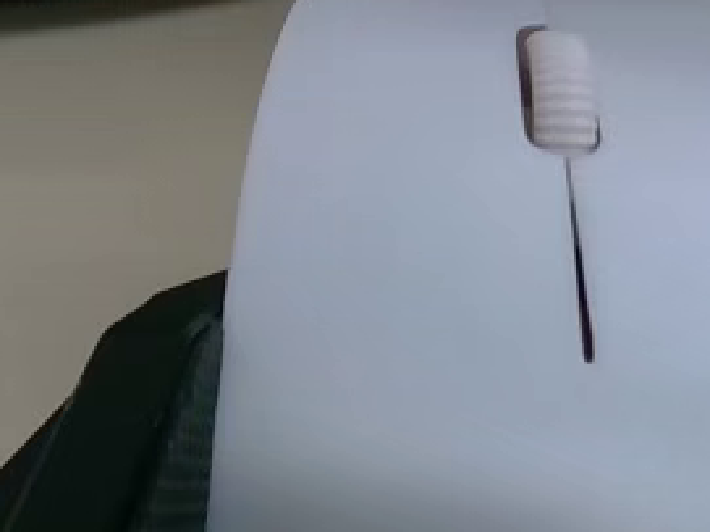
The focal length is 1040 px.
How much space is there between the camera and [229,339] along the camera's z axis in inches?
3.08

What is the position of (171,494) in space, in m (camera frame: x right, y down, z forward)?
(-0.011, 0.014, 0.068)

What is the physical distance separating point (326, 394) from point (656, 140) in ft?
0.117

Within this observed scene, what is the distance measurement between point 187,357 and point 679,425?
3.6cm

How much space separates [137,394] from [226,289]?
0.012m

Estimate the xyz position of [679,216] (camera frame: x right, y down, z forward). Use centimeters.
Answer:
(2.6, -0.4, 8.1)

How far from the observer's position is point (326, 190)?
85 mm

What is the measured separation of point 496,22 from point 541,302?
31mm

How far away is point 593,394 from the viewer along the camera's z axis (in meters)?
0.074

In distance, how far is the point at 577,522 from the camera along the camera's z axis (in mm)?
70

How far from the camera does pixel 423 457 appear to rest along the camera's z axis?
0.237ft

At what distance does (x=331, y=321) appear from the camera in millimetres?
78

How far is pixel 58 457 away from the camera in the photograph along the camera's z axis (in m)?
0.068

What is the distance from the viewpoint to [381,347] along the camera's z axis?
7.6 centimetres

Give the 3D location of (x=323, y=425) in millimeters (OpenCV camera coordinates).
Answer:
(-2, 11, 74)

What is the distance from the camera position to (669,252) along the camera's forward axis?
0.261 feet

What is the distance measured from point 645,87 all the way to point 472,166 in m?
0.018
